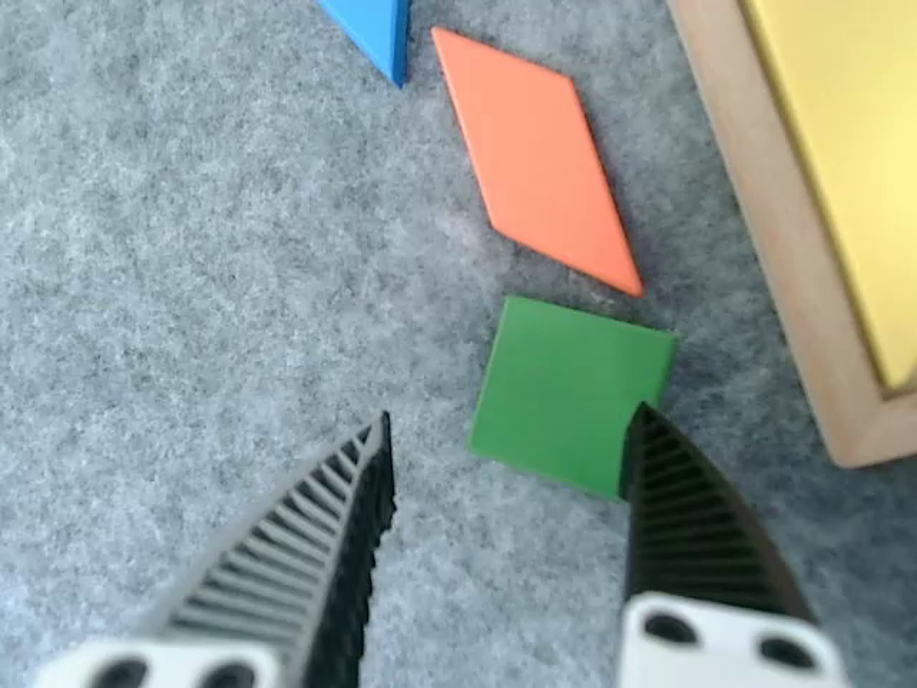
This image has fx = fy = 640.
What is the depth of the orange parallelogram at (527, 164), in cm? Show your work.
Actual size ≈ 2.5 cm
Opposite edges: (478, 181), (592, 142)
Size in the image = √((592 − 478)² + (181 − 142)²) = 120 px
Distance = focal length × actual size ÷ size in the image = 640 × 2.5 ÷ 120 = 13.3 cm
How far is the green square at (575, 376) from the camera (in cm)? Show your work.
Actual size ≈ 3.5 cm
Opposite edges: (547, 476), (593, 315)
Size in the image = √((593 − 547)² + (476 − 315)²) = 167 px
Distance = focal length × actual size ÷ size in the image = 640 × 3.5 ÷ 167 = 13.4 cm
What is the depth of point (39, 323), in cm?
18.5
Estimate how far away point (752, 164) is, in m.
0.125
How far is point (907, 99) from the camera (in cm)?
11.9
